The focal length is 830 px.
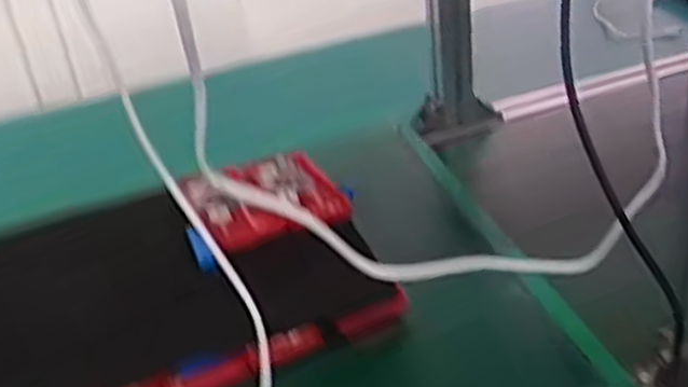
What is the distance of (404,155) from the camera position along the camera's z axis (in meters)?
0.887

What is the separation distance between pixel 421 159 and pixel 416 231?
115 mm

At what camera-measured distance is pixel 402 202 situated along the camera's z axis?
32.88 inches

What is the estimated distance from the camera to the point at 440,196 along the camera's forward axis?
849 mm

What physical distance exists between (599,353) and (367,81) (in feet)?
1.443

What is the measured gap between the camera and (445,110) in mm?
958

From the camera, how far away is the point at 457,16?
0.899 metres

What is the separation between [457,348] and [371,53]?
1.310ft

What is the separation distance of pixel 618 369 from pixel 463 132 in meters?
0.417

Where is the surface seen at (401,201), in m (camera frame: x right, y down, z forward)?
(0.060, 0.007, 0.837)

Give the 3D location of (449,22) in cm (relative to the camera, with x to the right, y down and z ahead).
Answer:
(11.6, -18.7, 89.4)

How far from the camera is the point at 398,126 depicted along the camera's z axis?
3.205 feet

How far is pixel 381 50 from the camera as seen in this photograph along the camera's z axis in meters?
0.954

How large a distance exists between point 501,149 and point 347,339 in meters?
0.415

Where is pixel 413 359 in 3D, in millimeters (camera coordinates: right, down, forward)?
(59, 135, 686)

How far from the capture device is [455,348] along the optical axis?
0.682 m

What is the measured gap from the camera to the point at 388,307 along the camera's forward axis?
69.7 cm

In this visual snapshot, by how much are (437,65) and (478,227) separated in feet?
0.739
